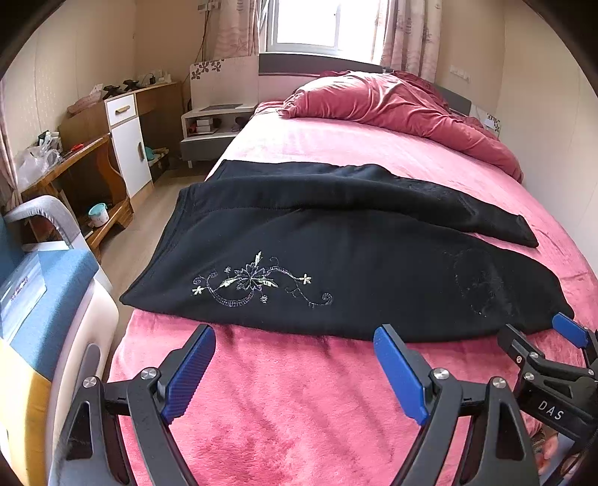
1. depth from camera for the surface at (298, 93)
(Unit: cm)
Along the camera's viewing axis, the surface at (298, 93) is 92.1 centimeters out.
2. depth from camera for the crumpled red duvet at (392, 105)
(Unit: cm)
Along the camera's viewing axis, the crumpled red duvet at (392, 105) is 86.5 centimeters out.
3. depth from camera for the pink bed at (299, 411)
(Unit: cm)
Along the camera's viewing axis, the pink bed at (299, 411) is 17.0 centimeters out.
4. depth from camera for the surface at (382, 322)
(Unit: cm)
Along the camera's viewing axis, the surface at (382, 322) is 22.6 centimeters out.
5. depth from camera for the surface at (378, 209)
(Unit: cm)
Along the camera's viewing axis, the surface at (378, 209) is 34.2 centimeters out.
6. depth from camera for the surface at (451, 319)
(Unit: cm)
Along the camera's viewing axis, the surface at (451, 319) is 22.7 centimeters out.
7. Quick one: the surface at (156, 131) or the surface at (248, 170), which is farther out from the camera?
For the surface at (248, 170) versus the surface at (156, 131), the deeper object is the surface at (156, 131).
